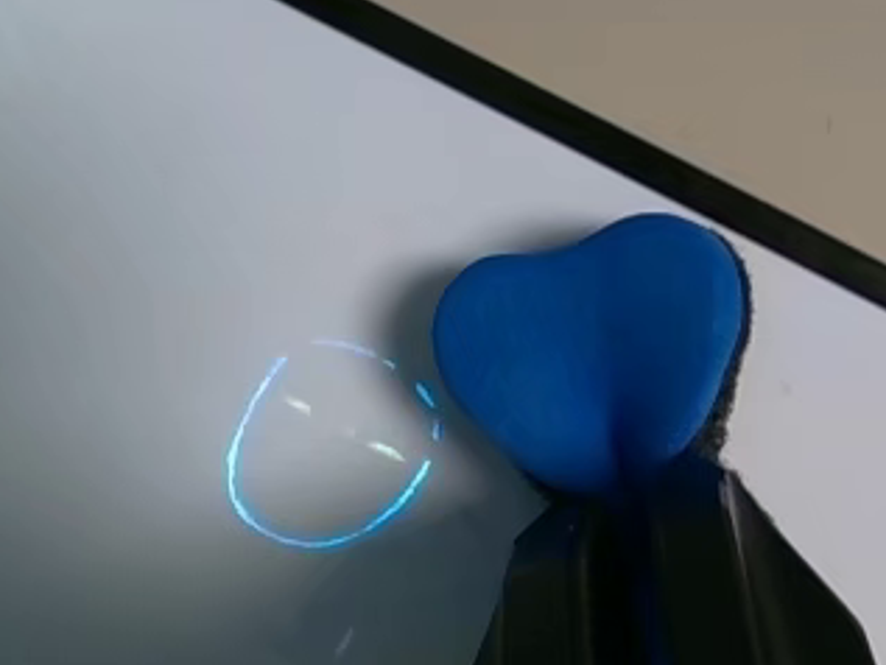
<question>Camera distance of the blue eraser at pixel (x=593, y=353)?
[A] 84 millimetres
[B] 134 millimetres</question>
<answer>B</answer>
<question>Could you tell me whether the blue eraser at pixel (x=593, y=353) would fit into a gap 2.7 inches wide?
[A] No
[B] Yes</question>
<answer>B</answer>
